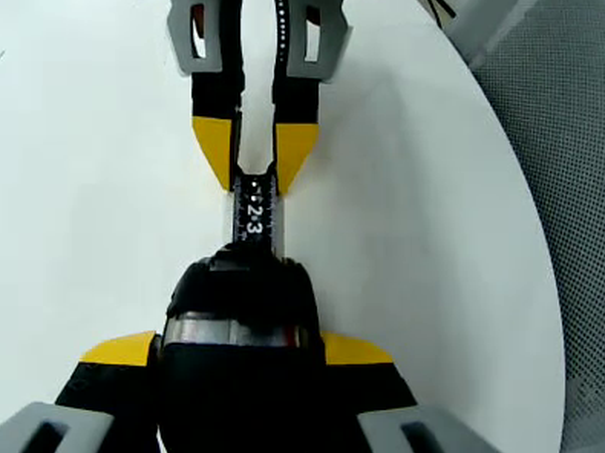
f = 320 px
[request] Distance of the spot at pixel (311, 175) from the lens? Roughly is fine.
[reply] 20 cm
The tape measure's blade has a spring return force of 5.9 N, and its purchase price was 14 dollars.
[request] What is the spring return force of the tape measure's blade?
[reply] 5.9 N
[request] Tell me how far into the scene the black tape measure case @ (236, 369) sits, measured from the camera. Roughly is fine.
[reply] 8 cm
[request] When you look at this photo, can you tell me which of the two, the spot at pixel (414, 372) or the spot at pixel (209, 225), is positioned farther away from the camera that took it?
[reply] the spot at pixel (209, 225)
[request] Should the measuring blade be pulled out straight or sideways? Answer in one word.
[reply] Straight
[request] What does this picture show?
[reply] Two grippers with yellow-tipped fingers are handling a tape measure over a white table, one holding its case and the other at the end of its black blade.
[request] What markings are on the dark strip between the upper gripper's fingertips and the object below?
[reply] White numbers and tick marks
